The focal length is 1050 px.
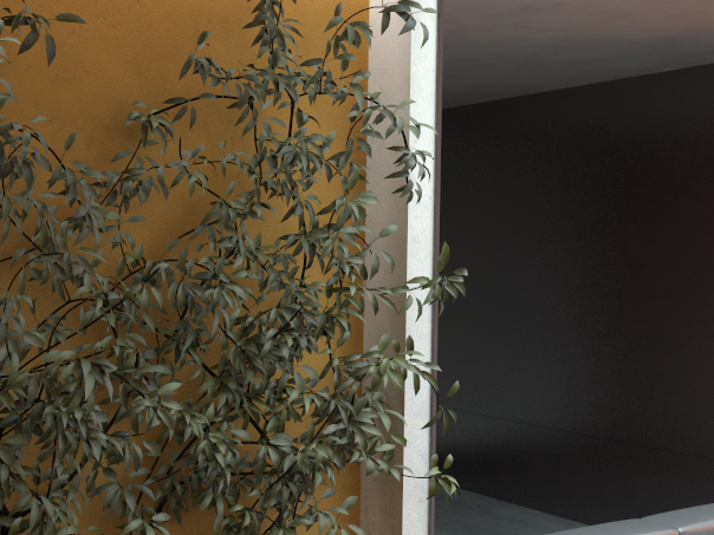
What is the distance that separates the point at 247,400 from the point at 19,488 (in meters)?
0.78

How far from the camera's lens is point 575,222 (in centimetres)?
727

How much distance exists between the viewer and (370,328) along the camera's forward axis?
12.5 ft

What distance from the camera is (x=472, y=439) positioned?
812 cm

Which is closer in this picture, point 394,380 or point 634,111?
point 394,380

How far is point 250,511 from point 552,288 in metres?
4.58

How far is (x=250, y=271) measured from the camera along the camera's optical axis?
11.7ft

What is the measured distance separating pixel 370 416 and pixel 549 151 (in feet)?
14.7

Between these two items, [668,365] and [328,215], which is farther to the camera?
[668,365]

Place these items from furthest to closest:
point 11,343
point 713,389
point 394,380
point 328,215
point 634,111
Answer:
1. point 634,111
2. point 713,389
3. point 328,215
4. point 394,380
5. point 11,343

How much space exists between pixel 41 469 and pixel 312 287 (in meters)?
1.01

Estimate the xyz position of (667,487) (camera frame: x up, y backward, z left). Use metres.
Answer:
(-1.38, -6.64, -1.94)

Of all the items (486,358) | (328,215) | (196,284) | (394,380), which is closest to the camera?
(196,284)

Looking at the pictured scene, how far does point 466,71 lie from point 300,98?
10.8ft

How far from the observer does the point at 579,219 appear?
23.7ft

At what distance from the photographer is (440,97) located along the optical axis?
146 inches

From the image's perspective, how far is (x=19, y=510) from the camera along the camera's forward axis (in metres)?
2.92

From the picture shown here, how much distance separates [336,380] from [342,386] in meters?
0.05

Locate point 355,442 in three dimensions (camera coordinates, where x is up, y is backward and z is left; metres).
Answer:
(-0.55, -3.33, 0.01)

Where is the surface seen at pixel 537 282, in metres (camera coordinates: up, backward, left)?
(-0.11, -7.56, -1.29)

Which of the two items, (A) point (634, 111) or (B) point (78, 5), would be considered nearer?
(B) point (78, 5)

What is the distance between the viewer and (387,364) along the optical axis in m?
3.37

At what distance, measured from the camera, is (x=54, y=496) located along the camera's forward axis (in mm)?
2937
